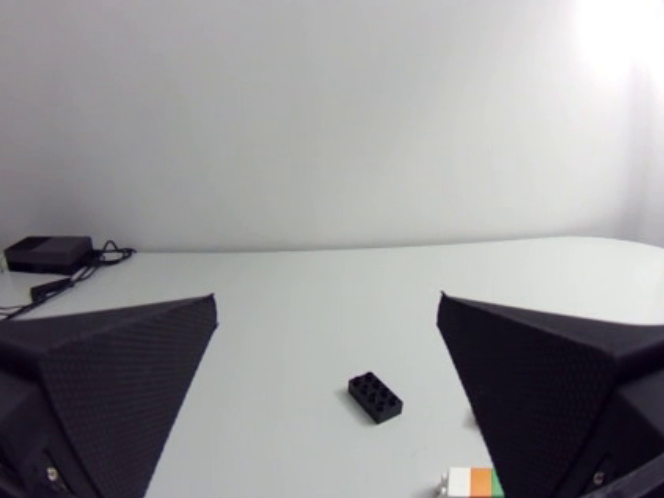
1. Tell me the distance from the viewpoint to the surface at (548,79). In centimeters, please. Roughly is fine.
The camera is 72 centimeters from the surface at (548,79).
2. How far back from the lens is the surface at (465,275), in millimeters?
It's 674 millimeters away.
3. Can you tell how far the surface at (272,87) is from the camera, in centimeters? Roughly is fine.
Estimated at 69 centimeters.
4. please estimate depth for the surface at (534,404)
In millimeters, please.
The camera is 65 millimeters from the surface at (534,404).
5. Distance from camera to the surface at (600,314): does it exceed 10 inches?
Yes
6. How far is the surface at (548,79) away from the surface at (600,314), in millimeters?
Approximately 603 millimeters.
